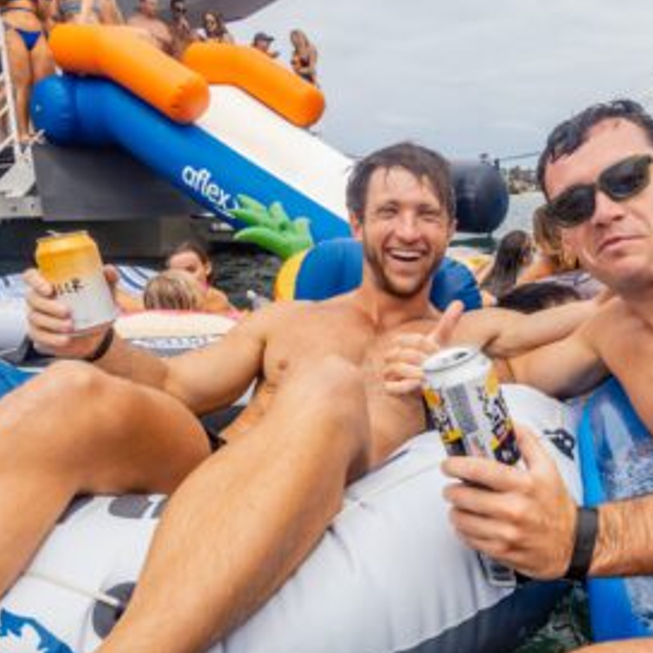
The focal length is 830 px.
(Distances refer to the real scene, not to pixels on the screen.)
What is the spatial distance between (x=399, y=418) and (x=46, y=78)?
6.48 meters

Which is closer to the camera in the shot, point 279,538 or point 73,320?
point 279,538

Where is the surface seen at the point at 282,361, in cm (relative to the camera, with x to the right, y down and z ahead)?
(-13, 12, 284)

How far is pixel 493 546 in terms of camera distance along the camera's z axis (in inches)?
54.8

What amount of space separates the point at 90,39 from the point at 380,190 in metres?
4.98

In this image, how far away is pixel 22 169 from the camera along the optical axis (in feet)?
26.7

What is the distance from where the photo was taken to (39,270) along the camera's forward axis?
225 cm

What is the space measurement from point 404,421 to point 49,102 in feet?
19.5

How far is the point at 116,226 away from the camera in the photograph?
9.99 metres

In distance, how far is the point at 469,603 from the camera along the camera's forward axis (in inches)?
73.8

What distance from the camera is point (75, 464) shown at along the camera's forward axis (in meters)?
1.95

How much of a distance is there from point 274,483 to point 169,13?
38.9 feet

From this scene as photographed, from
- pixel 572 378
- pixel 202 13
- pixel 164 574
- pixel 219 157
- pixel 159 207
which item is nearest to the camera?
pixel 164 574

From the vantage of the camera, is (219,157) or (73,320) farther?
(219,157)

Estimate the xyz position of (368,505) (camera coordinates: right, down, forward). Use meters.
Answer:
(0.11, 0.43, 1.95)

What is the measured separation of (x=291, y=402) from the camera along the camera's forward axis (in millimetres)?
1831

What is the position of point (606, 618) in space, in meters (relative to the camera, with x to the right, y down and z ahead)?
(0.63, 0.65, 1.75)

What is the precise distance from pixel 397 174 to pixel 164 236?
299 inches

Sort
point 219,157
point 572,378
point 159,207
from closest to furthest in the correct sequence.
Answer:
point 572,378
point 219,157
point 159,207

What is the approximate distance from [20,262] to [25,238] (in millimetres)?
264

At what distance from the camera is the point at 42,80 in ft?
26.1

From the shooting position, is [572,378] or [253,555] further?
[572,378]

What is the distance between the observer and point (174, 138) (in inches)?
267
